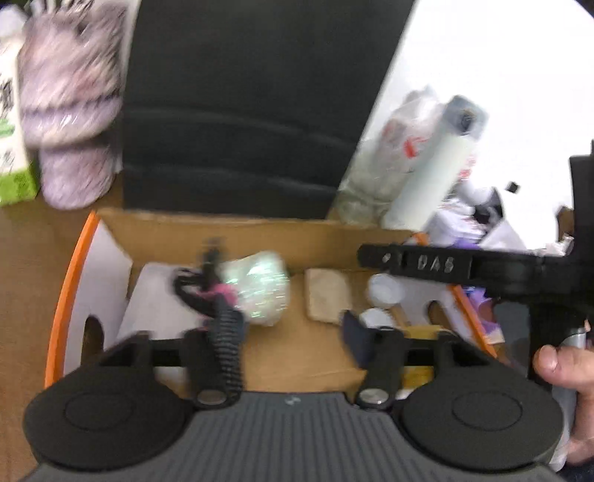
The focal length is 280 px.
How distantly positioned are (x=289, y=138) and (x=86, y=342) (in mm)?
259

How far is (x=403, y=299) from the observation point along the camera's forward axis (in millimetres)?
300

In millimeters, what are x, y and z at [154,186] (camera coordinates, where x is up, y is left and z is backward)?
(69, 155, -277)

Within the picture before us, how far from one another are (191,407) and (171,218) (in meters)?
0.185

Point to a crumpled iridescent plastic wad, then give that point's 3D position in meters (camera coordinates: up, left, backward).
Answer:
[259, 287], at (-0.030, 0.026, -0.207)

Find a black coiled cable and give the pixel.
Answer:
[224,349]

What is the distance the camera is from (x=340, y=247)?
11.21 inches

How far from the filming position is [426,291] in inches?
10.81

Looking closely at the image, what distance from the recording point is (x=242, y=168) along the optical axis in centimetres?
28.9

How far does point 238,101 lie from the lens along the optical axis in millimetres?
237

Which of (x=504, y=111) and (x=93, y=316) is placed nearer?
(x=93, y=316)

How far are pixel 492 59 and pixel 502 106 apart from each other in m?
0.112

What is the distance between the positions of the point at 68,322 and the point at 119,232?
0.100 metres

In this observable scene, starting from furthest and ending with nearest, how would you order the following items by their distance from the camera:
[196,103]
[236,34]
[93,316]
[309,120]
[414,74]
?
[414,74] > [309,120] > [196,103] > [236,34] > [93,316]

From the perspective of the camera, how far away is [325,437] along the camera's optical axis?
4.7 cm

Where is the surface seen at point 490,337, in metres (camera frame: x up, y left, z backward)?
(-0.113, -0.247, -0.272)

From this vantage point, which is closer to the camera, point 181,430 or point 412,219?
point 181,430

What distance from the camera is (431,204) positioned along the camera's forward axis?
35.7 cm

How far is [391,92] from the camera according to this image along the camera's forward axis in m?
0.359
